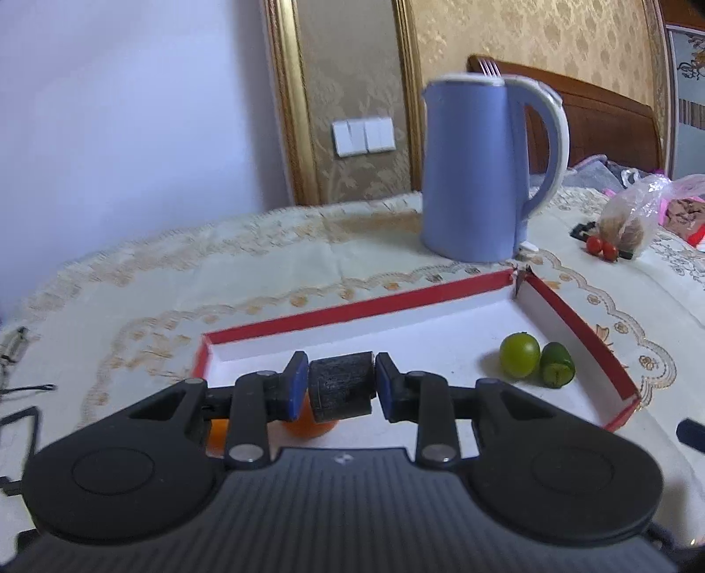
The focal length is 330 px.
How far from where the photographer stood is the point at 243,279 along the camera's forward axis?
1.391 ft

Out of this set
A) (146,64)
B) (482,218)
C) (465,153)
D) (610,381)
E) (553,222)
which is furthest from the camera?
(146,64)

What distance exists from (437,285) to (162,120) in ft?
2.774

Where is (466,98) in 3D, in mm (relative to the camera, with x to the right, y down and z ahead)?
(140, -204, 313)

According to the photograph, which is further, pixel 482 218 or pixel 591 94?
pixel 591 94

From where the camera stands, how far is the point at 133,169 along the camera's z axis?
2.468 ft

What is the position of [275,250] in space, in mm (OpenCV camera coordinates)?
(-102, -42, 488)

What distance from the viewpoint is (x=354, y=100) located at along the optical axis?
79.4 cm

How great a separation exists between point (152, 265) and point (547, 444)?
589 millimetres

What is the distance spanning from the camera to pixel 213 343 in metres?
0.280

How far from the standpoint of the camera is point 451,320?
302 millimetres

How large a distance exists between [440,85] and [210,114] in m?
0.688

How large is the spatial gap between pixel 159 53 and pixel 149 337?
0.795 m

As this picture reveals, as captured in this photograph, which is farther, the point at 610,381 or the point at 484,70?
the point at 484,70

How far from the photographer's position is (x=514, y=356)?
22.4 cm

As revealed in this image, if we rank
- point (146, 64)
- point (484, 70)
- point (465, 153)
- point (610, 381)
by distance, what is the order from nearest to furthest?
point (610, 381)
point (465, 153)
point (146, 64)
point (484, 70)

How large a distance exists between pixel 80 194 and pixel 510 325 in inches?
41.98

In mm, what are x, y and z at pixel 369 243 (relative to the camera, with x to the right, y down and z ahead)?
(39, -51, 475)

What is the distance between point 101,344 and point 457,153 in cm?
49.4

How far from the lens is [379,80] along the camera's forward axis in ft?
2.576

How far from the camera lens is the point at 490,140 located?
0.326m

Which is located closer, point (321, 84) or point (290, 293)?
point (290, 293)

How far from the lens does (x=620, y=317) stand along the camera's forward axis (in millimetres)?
263
